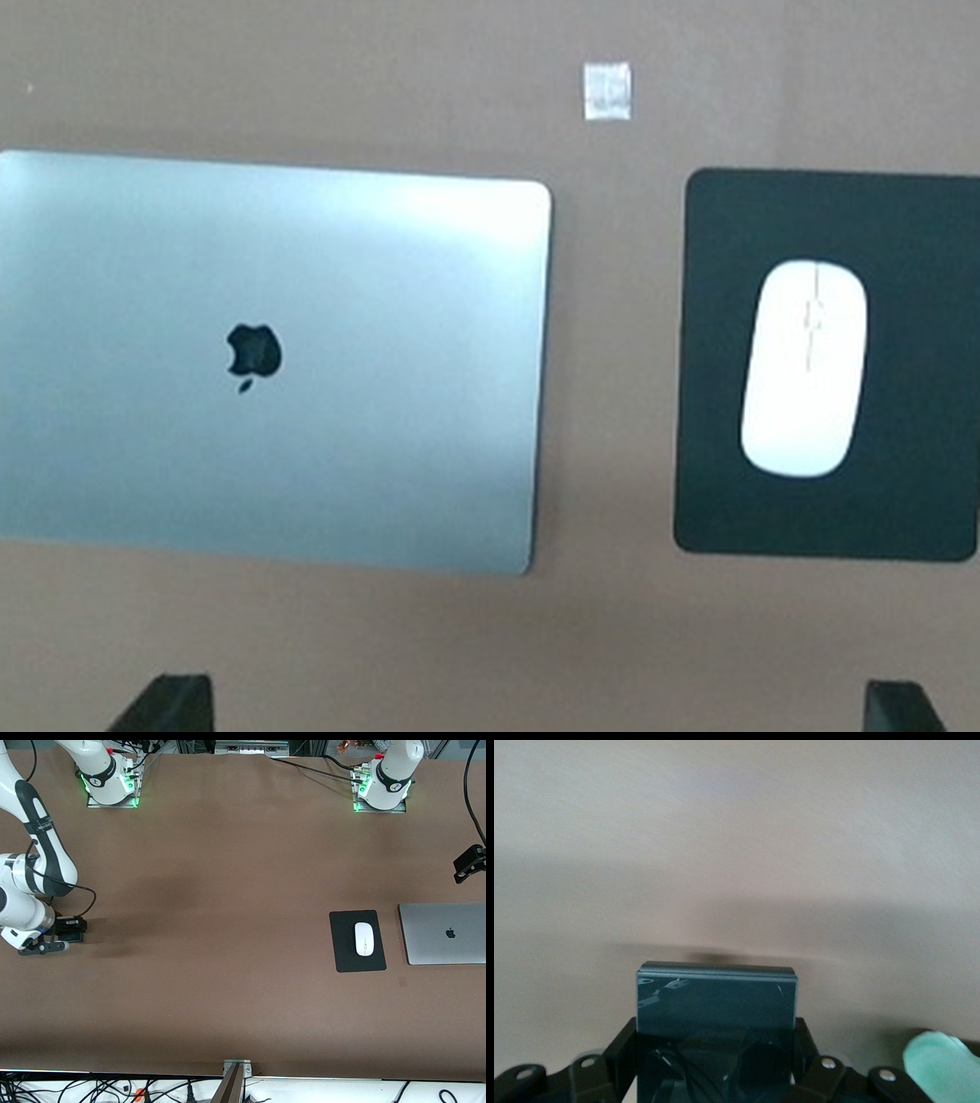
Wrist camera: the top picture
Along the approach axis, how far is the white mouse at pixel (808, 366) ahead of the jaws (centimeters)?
roughly 42.4 centimetres
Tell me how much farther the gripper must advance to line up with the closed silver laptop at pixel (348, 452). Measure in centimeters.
roughly 42.2 centimetres
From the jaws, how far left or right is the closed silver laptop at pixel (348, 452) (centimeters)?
left by 13.2 centimetres
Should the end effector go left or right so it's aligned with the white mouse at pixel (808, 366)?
right
